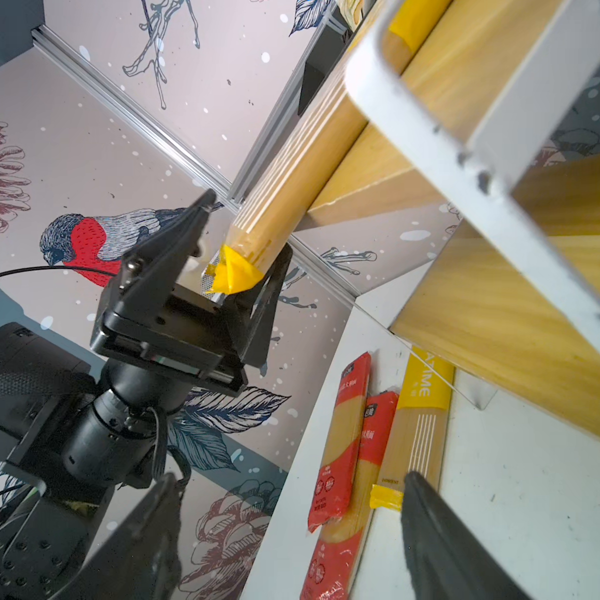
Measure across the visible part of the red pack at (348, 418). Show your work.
Actual span ≈ 28.0 cm
Edges: (326, 521), (363, 354)
Span in pixels = sqrt((363 - 326)^2 + (521 - 354)^2) = 171 px
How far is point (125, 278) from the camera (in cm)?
19.6
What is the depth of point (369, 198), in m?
0.11
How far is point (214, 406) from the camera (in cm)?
73.0
